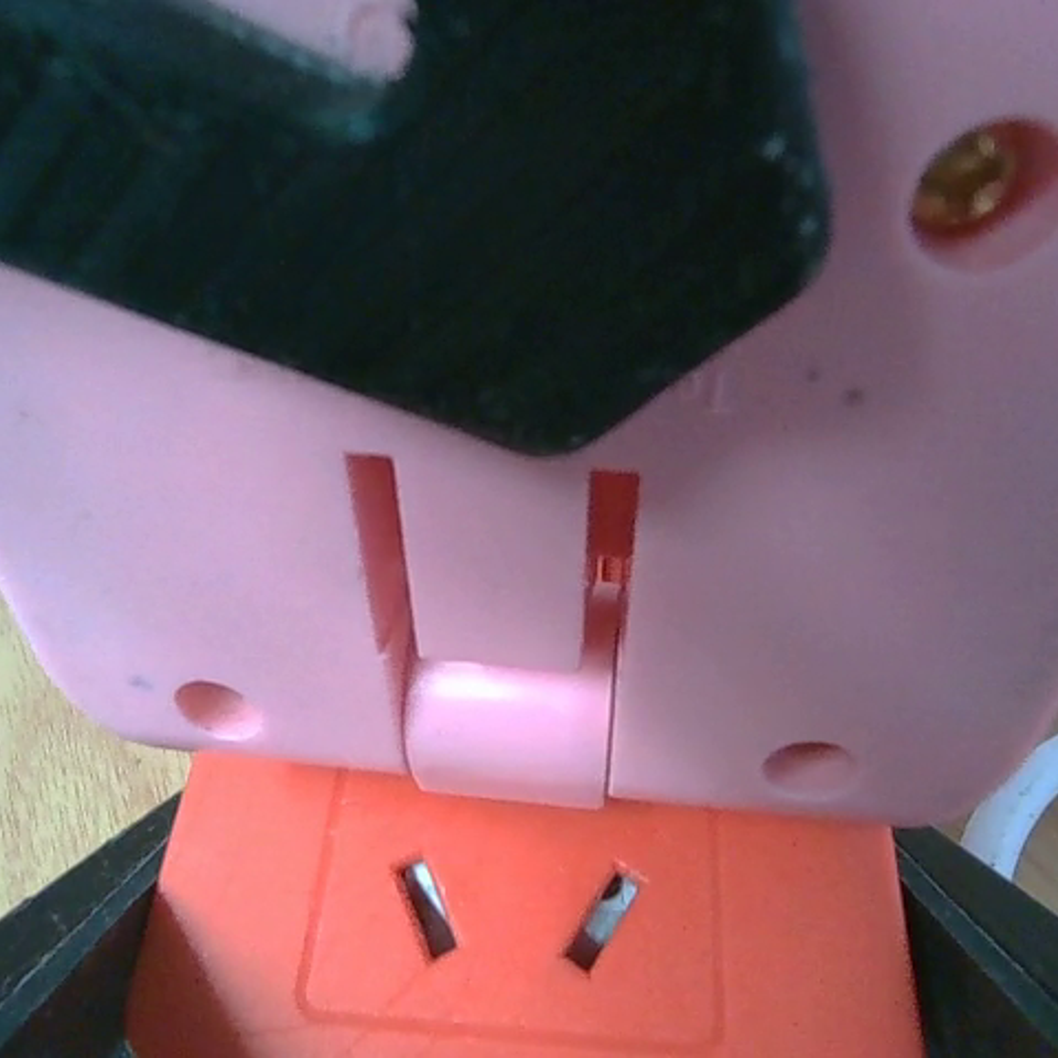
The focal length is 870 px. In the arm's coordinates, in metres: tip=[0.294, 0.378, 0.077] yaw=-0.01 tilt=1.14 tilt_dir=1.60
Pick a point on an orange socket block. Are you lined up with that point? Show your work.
Orange socket block: at (757, 942)
Going straight down, the gripper lands at: (523, 829)
Offset right in the image ≈ 0.020 m
Offset up in the image ≈ -0.017 m
Image right, in the arm's axes = (cos(yaw), sin(yaw)) = (cos(-0.01), sin(-0.01)) = (1.000, -0.010)
Image up, in the arm's axes = (-sin(yaw), cos(yaw)) = (0.010, 1.000)
Move = offset right × image right + offset up × image up = 0.020 × (1.000, -0.010) + (-0.017) × (0.010, 1.000) = (0.020, -0.017) m
New position = tip + move = (0.294, 0.378) + (0.020, -0.017) = (0.314, 0.361) m
Length of the move = √(0.020² + (-0.017)²) = 0.026 m
Lined up (within 0.02 m)? 0.026 ≥ 0.02, so no
